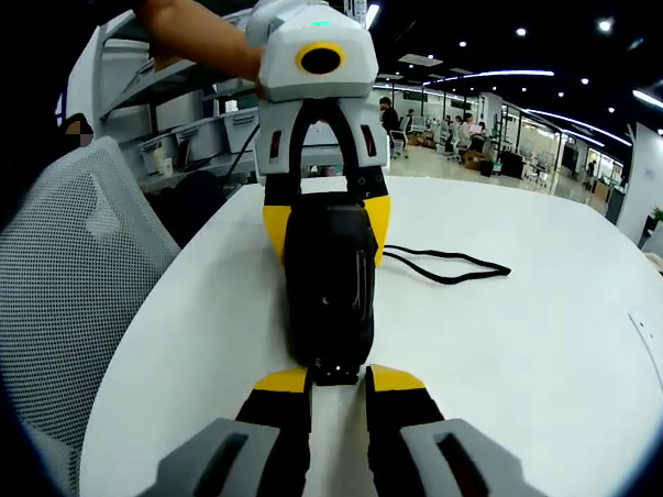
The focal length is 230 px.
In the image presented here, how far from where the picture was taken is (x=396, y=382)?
0.08 metres

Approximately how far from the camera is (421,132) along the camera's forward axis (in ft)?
16.57

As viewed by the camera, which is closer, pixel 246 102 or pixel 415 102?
pixel 246 102

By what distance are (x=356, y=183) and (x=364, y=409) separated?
14.2 centimetres

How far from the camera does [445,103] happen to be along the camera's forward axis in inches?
187.02

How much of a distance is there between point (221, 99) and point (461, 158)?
174.43 inches

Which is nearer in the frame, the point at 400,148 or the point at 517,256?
the point at 517,256

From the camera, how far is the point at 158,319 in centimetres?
15.5

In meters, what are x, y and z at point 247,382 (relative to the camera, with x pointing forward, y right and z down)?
(0.117, -0.051, 0.080)

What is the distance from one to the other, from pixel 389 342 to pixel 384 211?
88mm

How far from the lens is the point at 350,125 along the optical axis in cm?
15.0

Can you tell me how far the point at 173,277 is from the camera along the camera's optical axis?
204 millimetres

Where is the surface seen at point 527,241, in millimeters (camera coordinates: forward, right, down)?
(236, 268, -13)

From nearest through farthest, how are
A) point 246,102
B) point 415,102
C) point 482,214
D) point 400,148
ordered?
point 482,214, point 246,102, point 400,148, point 415,102

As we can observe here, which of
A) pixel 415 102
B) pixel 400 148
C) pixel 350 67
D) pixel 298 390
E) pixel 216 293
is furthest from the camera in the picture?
pixel 415 102

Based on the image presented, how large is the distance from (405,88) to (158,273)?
668.2 centimetres

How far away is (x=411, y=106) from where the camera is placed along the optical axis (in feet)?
16.38

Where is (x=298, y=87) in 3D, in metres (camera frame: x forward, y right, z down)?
(0.125, -0.023, -0.106)

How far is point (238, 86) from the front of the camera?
1619mm

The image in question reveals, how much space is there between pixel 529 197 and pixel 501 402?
54.1cm

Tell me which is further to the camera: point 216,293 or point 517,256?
point 517,256

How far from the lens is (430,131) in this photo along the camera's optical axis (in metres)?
4.99

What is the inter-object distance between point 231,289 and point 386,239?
0.540 feet
